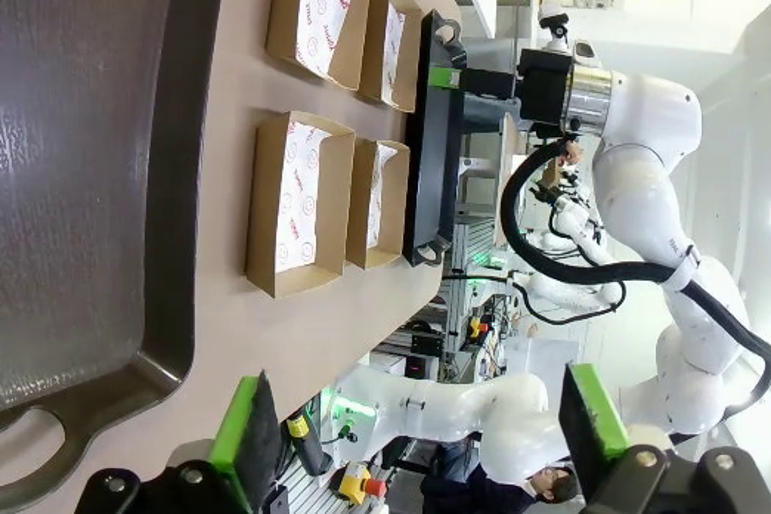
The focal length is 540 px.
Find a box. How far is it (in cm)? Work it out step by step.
Pixel: (337, 149)
Edge pixels: (292, 293), (307, 113)
Apparent size = sqrt((307 - 292)**2 + (293 - 113)**2) = 181 px
True size ~ 15.7 cm
Depth = focal length * true size / apparent size = 540 * 15.7 / 181 = 46.8 cm
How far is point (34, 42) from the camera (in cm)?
19.1
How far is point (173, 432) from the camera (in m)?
0.31
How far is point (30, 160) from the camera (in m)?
0.20
